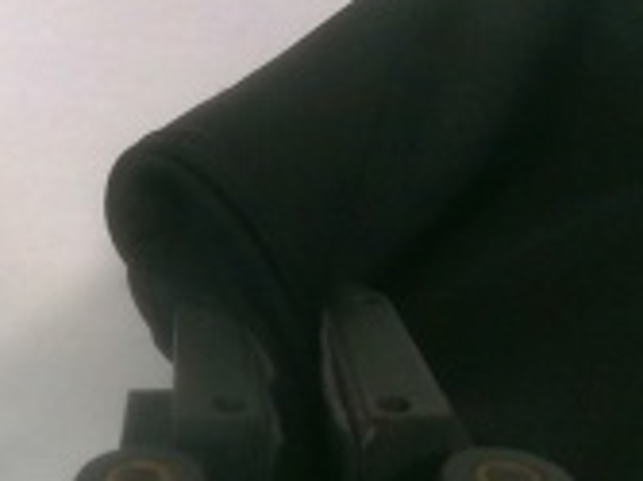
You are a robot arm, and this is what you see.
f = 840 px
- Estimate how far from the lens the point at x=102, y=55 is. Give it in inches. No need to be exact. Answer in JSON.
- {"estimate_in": 8}
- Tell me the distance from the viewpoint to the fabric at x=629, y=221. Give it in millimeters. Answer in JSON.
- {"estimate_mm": 200}
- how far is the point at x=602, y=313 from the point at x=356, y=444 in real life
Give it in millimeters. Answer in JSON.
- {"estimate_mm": 133}
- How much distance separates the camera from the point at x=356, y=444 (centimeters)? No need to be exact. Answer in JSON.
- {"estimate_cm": 8}
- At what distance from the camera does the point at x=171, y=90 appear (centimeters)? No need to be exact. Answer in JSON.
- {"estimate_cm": 21}
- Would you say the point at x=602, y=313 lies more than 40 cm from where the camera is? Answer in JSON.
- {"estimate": false}
